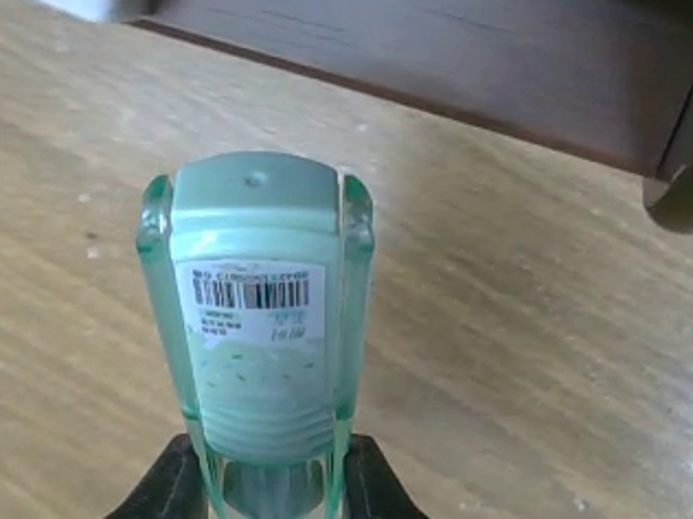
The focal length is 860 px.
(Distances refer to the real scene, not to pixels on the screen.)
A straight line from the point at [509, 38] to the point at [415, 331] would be 0.078 metres long.
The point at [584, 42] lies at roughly 0.110 metres from the camera.
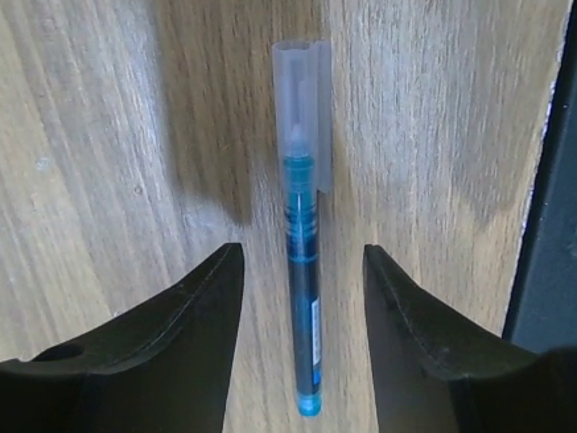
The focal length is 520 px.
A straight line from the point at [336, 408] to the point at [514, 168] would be 0.121 metres long.
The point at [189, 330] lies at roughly 0.090 metres from the camera.
